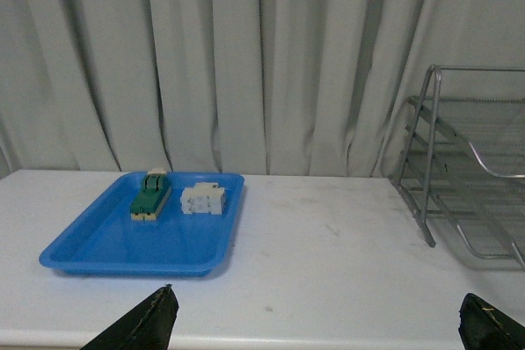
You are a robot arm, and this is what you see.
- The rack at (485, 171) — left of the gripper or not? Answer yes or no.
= no
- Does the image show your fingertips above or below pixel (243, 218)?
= below
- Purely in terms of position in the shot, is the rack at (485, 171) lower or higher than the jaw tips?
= higher
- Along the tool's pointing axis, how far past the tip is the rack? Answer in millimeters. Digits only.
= 335
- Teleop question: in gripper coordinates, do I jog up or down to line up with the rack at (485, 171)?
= down
